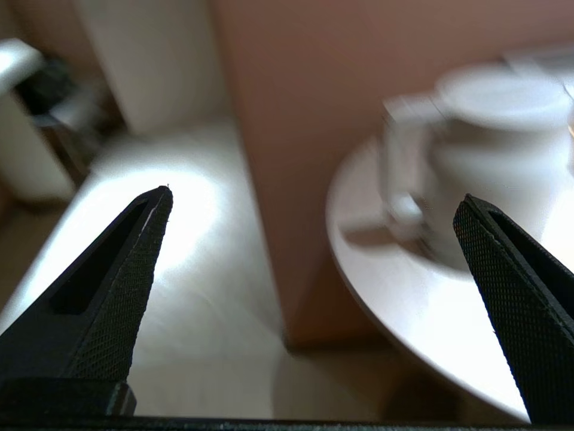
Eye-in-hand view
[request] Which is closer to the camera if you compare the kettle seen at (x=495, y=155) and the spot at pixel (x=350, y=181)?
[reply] the kettle seen at (x=495, y=155)
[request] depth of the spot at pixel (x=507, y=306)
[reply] 102 mm
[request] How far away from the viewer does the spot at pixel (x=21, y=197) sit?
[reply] 2163 mm
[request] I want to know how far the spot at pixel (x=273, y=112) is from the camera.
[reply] 754 mm
